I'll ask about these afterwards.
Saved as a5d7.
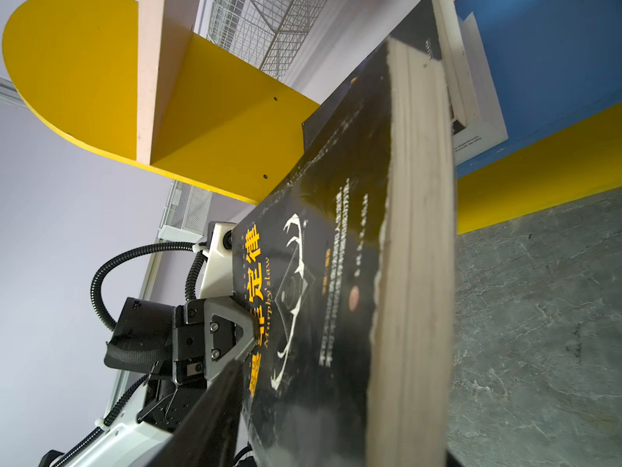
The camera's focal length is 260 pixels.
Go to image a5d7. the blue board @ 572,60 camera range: 7.5 inches
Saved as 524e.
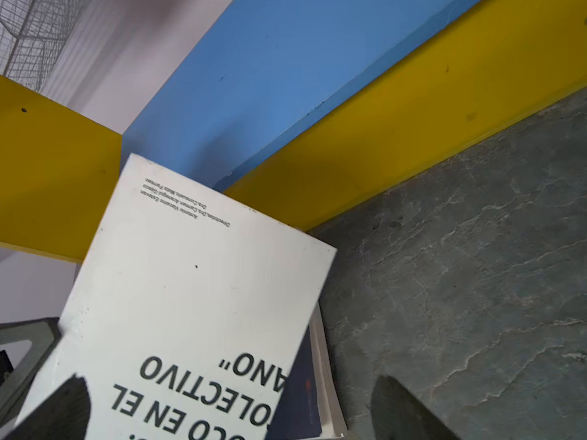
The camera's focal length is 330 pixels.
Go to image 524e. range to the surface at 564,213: 10.4 inches
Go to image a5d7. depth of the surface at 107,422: 11.9 inches
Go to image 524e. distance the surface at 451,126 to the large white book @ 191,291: 9.9 inches
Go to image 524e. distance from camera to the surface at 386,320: 12.3 inches
